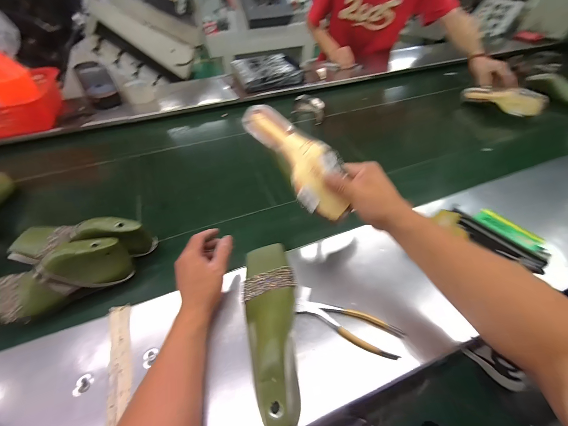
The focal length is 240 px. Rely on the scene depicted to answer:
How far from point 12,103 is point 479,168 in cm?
167.1

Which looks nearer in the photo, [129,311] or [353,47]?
[129,311]

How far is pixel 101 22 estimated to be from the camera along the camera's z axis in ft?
3.429

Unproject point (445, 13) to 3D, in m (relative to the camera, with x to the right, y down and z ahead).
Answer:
(0.698, -0.862, 1.058)

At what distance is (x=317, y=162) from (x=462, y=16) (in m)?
1.194

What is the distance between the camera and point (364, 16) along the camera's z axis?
1.157 metres

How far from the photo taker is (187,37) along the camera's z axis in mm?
1219

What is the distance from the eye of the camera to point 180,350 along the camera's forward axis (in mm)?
319

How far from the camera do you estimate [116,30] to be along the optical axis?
1063mm

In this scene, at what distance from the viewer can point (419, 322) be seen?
0.439m

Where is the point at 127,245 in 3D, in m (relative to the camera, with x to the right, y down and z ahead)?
(-0.303, 0.063, 0.472)

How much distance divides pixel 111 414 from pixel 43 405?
0.509 ft

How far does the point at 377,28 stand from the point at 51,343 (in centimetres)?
161.4

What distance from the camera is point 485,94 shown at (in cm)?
90.1

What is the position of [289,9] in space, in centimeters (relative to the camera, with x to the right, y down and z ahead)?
(3.6, -138.7, 167.0)

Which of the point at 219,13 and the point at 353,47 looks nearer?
the point at 353,47

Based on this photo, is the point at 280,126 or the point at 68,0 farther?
the point at 68,0

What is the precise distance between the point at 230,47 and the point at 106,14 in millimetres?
871

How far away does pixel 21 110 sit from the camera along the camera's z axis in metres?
0.689

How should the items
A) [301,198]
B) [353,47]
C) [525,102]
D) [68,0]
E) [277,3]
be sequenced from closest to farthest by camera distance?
[301,198] < [525,102] < [68,0] < [353,47] < [277,3]

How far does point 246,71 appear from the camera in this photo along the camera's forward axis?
0.923 meters

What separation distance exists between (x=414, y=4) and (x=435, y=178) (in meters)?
0.789

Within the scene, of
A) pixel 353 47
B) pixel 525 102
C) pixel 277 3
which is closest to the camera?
pixel 525 102
